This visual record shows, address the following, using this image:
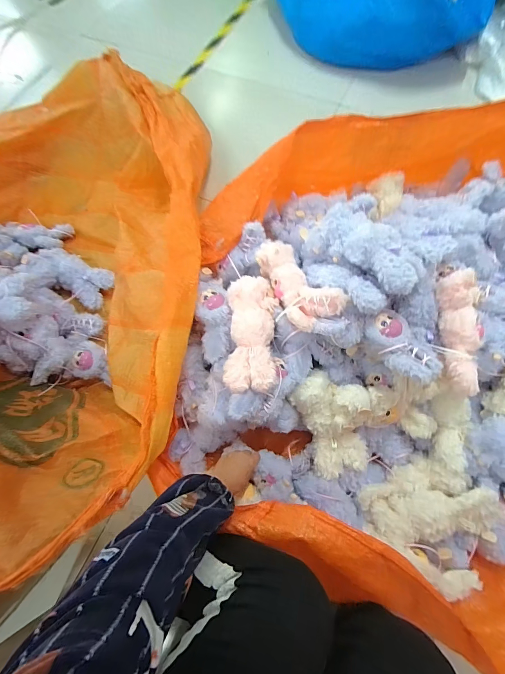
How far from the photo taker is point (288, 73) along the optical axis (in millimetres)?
1235

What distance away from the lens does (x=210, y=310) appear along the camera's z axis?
647 mm

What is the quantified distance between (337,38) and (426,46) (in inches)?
12.29

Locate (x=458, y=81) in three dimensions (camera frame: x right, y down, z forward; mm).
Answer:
(778, -965, 1145)

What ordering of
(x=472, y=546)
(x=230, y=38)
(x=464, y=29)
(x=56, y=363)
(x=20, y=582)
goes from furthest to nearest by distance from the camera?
1. (x=230, y=38)
2. (x=464, y=29)
3. (x=56, y=363)
4. (x=472, y=546)
5. (x=20, y=582)

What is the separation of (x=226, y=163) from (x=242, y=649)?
1227mm

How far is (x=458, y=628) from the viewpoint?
1.431 ft

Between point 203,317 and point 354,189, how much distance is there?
622mm

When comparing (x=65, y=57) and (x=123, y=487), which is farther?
(x=65, y=57)

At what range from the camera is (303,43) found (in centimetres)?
120.6

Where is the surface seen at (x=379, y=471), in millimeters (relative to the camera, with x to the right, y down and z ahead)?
(284, 303, 679)

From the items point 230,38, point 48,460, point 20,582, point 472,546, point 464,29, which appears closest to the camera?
point 20,582

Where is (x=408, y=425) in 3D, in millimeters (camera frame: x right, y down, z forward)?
(327, 185, 633)

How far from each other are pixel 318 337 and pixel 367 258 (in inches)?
7.42

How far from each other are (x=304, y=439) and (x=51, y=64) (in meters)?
1.922

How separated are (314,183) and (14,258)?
35.23 inches

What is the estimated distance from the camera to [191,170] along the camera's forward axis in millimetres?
736

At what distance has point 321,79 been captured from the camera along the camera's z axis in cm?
120.4

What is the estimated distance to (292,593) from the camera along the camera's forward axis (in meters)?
0.334

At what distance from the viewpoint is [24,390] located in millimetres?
707

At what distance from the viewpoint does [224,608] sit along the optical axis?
1.066ft

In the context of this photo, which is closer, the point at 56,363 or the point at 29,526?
the point at 29,526
